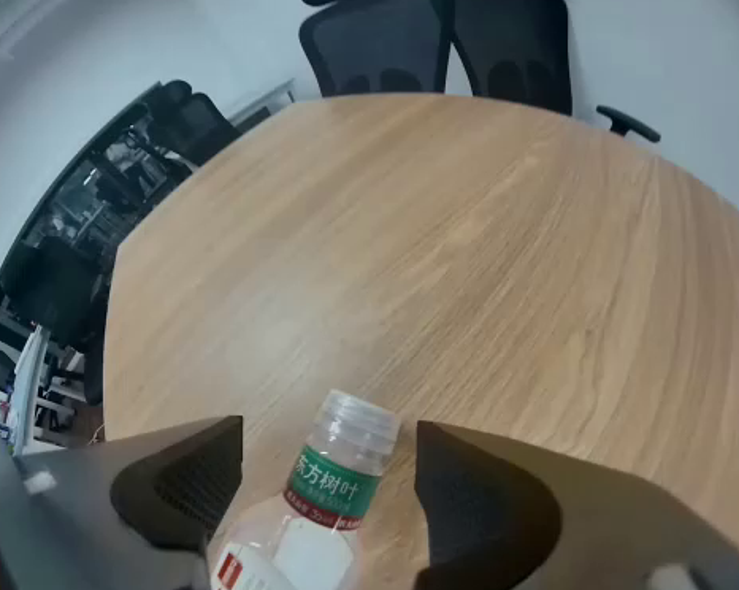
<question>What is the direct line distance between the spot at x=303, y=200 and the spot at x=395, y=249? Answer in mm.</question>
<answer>128 millimeters</answer>
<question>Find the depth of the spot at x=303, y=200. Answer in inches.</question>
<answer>9 inches</answer>
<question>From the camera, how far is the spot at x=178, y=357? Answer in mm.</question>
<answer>159 millimeters</answer>
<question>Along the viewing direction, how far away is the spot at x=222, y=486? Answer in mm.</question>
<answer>56 millimeters</answer>
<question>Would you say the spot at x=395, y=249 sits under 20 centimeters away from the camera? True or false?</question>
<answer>true</answer>
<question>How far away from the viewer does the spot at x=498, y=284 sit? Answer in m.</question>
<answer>0.13 meters</answer>
